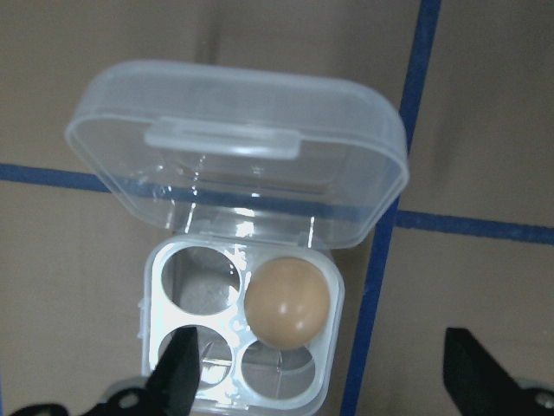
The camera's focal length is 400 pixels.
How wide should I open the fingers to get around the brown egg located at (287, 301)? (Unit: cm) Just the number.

4.0

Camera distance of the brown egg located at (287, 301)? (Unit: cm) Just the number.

18.3

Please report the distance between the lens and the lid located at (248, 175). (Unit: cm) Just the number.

21.8

